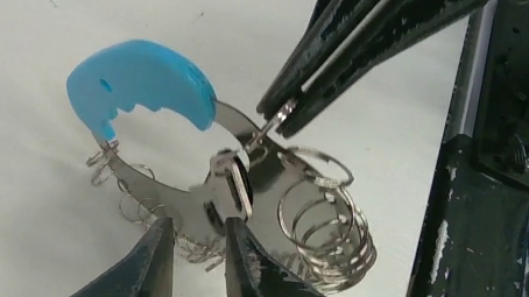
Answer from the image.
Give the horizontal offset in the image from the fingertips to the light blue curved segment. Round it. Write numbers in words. left: two centimetres
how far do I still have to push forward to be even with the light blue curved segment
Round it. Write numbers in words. four centimetres
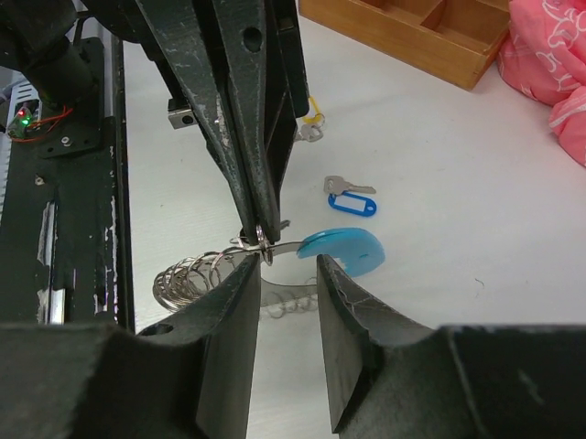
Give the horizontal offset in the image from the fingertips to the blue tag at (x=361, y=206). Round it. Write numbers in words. right: seven centimetres
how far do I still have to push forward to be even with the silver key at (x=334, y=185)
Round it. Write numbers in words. eighteen centimetres
